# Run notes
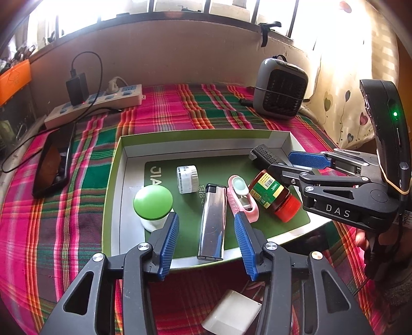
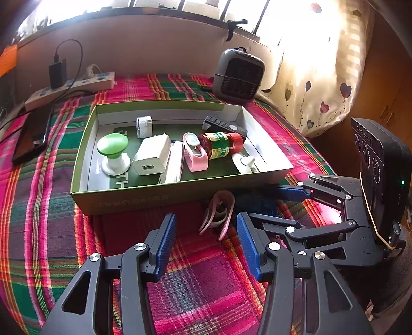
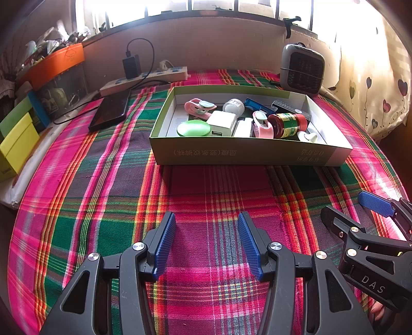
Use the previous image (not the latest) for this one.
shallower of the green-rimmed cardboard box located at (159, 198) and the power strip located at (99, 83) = The green-rimmed cardboard box
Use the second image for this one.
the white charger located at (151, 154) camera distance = 0.14 m
